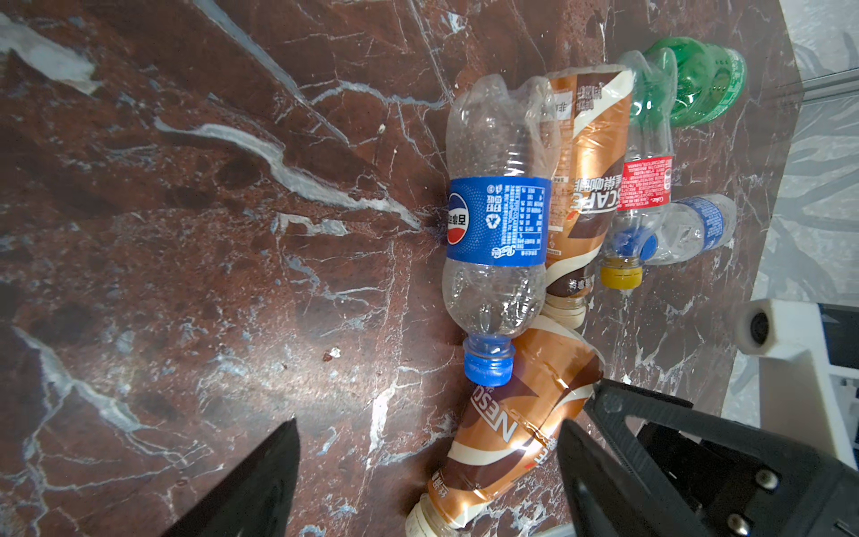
Question: If I want to set a napkin beside the blue-labelled bottle located at (502,125) on the side away from the green bottle located at (711,66), which side of the blue-labelled bottle located at (502,125) is that in the image, left or right?
Answer: left

Question: To bring the blue-labelled bottle located at (502,125) horizontally closer to the green bottle located at (711,66), is moving it leftward in the image the wrong way?
Answer: yes

Question: If this scene were split into depth-ordered layers for compositing, would the layer for the green bottle located at (711,66) sit below the layer for the blue-labelled bottle located at (502,125)?
Answer: yes

